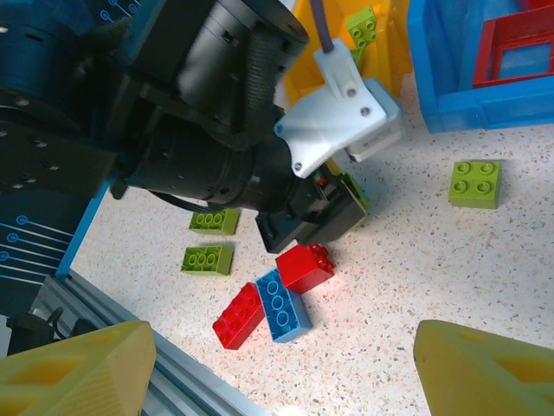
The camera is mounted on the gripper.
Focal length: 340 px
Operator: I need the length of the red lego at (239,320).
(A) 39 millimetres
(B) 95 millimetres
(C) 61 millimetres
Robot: C
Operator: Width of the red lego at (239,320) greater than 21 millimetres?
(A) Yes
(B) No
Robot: A
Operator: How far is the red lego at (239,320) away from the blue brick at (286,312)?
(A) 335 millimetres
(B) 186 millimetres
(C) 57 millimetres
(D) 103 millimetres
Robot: C
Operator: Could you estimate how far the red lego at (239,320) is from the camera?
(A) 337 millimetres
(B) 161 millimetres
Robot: A
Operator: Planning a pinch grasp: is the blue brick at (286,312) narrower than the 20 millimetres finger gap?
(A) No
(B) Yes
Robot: A
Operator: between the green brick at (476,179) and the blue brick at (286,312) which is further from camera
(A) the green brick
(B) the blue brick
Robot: B
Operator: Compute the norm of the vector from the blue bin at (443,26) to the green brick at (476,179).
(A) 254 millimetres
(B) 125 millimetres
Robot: B
